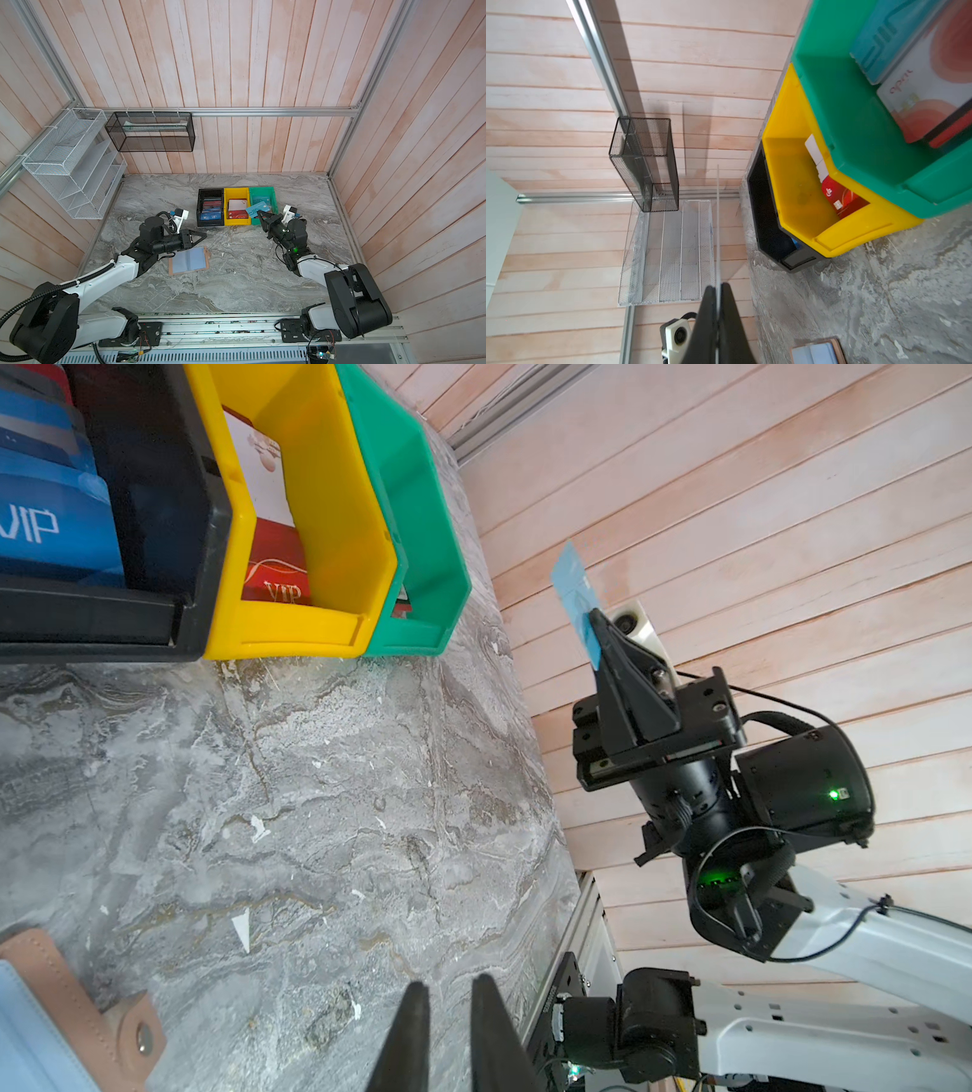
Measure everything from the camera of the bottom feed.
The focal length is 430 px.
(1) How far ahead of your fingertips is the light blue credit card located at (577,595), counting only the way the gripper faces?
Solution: 0.200 m.
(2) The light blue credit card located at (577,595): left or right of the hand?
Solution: Right.
